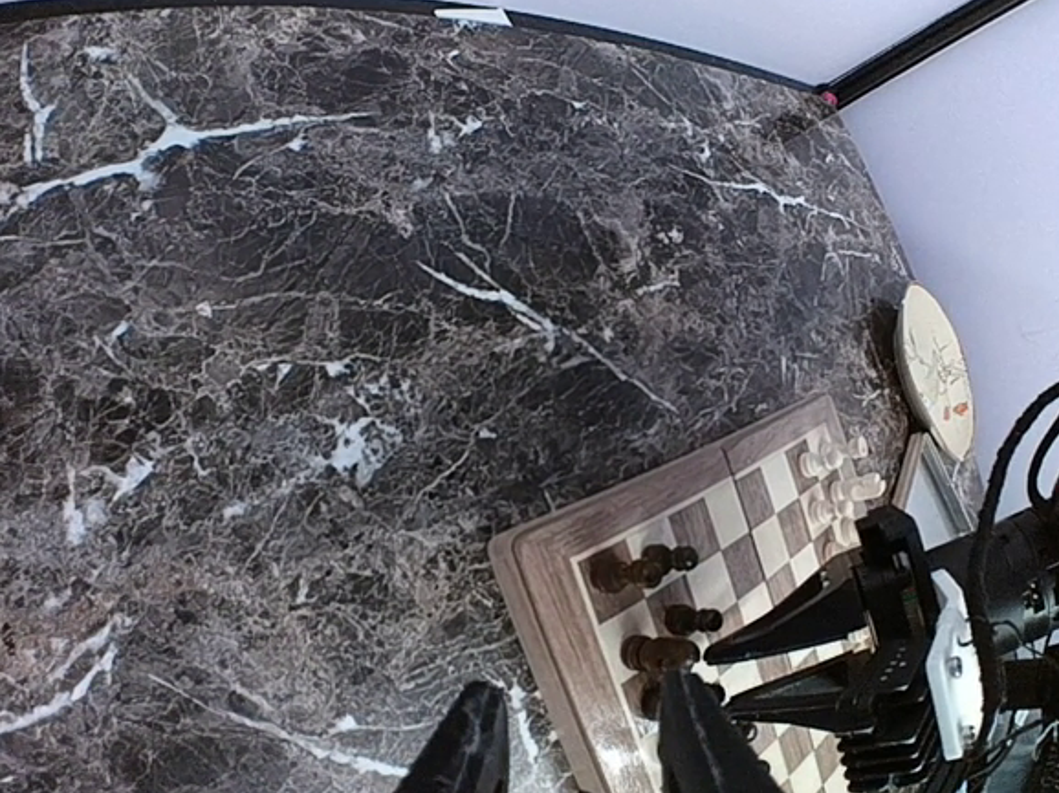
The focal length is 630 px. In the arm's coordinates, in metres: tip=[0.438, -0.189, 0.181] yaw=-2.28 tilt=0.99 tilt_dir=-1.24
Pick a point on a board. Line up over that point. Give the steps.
Board: at (735, 500)
Going straight down, the gripper lands at: (327, 644)
Error right in the picture ≈ 0.209 m
Error up in the picture ≈ 0.074 m
Picture right, in the arm's axes = (cos(yaw), sin(yaw)) = (cos(-2.28), sin(-2.28)) = (-0.651, -0.759)
Picture up, in the arm's axes = (-sin(yaw), cos(yaw)) = (0.759, -0.651)
Move = error right · picture right + error up · picture up = 0.209 · (-0.651, -0.759) + 0.074 · (0.759, -0.651) = (-0.080, -0.207) m
Goal = tip + move = (0.438, -0.189) + (-0.080, -0.207) = (0.358, -0.396) m
Distance to move = √((-0.080)² + (-0.207)²) = 0.222 m
Already lined up (within 0.02 m)? 0.222 ≥ 0.02, so no
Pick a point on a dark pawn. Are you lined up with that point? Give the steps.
Dark pawn: at (682, 619)
Going straight down, the gripper lands at: (327, 644)
Error right in the picture ≈ 0.157 m
Error up in the picture ≈ 0.011 m
Picture right, in the arm's axes = (cos(yaw), sin(yaw)) = (cos(-2.28), sin(-2.28)) = (-0.651, -0.759)
Picture up, in the arm's axes = (-sin(yaw), cos(yaw)) = (0.759, -0.651)
Move = error right · picture right + error up · picture up = 0.157 · (-0.651, -0.759) + 0.011 · (0.759, -0.651) = (-0.094, -0.126) m
Goal = tip + move = (0.438, -0.189) + (-0.094, -0.126) = (0.344, -0.315) m
Distance to move = √((-0.094)² + (-0.126)²) = 0.157 m
Lined up (within 0.02 m)? 0.157 ≥ 0.02, so no
